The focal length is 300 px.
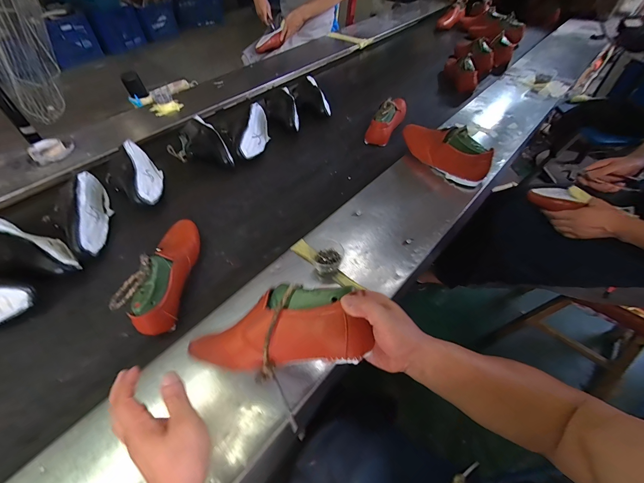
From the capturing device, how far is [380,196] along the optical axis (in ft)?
2.34

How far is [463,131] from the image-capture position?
70.6 centimetres

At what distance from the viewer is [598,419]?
32.5 cm

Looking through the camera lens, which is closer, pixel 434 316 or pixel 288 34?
pixel 434 316

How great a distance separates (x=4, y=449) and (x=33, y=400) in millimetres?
68

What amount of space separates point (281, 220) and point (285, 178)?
159mm

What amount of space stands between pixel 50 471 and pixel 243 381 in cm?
26.0

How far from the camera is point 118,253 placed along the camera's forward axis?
0.68 m

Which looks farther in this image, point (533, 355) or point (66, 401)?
point (533, 355)

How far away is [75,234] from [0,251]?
0.469 feet

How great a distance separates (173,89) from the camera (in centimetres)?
138.7

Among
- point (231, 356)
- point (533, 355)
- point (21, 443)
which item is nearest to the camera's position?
point (231, 356)

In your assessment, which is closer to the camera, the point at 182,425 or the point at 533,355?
the point at 182,425

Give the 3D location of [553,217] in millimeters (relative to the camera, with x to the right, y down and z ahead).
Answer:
(645, -67, 838)

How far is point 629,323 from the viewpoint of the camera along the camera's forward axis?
823 mm

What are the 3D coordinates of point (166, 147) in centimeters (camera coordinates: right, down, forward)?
(-47.7, -28.7, 92.5)

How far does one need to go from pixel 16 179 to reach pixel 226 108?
0.66 m

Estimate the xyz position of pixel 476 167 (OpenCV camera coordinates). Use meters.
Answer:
(0.370, -0.177, 0.721)

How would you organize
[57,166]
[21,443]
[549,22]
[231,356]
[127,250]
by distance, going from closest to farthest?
[231,356] → [21,443] → [127,250] → [57,166] → [549,22]

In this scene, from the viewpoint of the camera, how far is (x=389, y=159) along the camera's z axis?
0.87 m

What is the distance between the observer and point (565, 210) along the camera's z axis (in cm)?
82.1

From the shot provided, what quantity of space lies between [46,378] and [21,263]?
24.7cm

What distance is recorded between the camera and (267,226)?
72.6 cm
